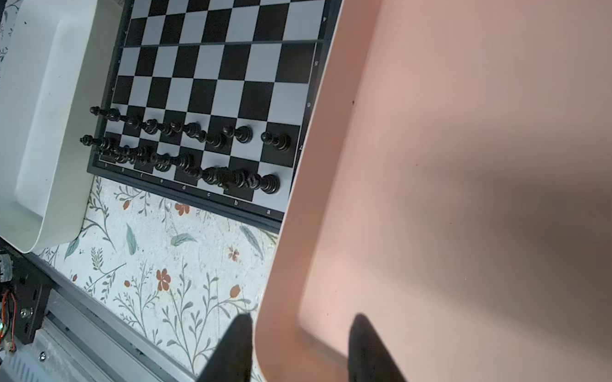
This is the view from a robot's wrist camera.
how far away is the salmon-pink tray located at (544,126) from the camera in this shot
16.0 centimetres.
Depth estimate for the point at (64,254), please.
35.3 centimetres.
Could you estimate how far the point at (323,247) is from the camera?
21.2 centimetres.
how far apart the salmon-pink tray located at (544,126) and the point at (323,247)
14.1 centimetres.
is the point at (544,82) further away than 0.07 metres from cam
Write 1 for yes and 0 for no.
1
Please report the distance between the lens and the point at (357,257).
20.2 centimetres.
